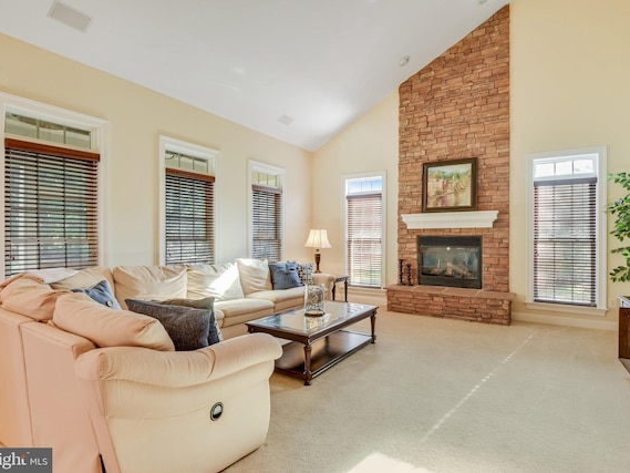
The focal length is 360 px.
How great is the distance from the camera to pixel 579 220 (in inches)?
185

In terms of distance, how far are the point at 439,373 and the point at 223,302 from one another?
2.37 meters

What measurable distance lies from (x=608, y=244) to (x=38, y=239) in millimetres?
6408

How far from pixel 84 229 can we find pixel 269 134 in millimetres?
3100

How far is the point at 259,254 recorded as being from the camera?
582 centimetres

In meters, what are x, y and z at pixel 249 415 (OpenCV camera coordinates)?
(-0.35, 0.98, 1.96)

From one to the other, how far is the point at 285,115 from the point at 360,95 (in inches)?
49.9

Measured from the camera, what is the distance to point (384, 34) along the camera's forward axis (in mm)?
4536

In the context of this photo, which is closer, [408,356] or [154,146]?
[408,356]

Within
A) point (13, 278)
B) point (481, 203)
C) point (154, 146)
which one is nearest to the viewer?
point (13, 278)

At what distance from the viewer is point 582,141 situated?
455cm

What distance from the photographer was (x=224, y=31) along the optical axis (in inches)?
147

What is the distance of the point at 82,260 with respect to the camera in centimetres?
370

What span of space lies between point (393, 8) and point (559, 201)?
11.1 feet

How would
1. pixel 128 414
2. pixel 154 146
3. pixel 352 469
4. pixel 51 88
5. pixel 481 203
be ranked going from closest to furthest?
pixel 128 414, pixel 352 469, pixel 51 88, pixel 154 146, pixel 481 203

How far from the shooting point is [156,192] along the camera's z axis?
14.1 feet

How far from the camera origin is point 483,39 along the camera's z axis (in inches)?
206

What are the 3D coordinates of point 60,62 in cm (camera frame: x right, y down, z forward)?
(-240, -164, 348)

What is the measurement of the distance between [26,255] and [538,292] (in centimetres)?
604

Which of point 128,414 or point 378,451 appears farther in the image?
point 378,451

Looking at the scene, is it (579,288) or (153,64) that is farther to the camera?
(579,288)

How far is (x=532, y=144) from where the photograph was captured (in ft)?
16.1

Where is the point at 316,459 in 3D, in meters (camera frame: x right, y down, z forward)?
(0.01, 1.22, 1.95)
